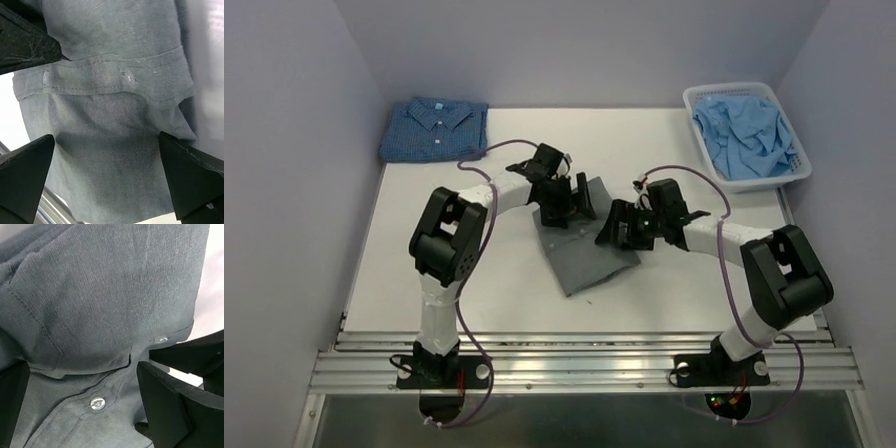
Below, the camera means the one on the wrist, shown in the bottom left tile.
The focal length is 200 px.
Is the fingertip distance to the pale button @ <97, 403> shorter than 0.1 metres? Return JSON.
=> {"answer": true}
